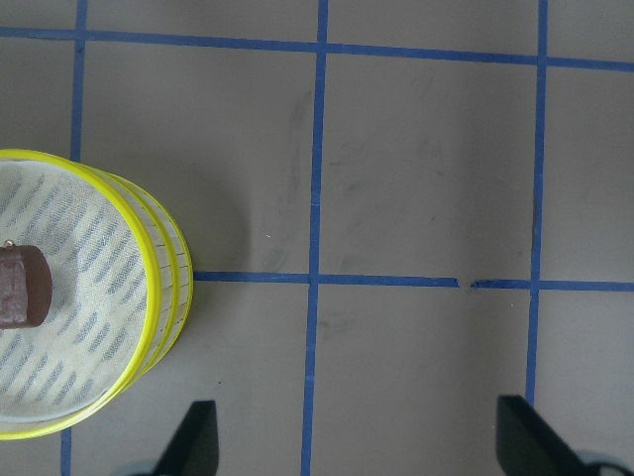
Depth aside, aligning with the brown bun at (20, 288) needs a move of 232 mm to the left and 6 mm up.
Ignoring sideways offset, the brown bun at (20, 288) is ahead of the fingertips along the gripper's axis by 177 mm.
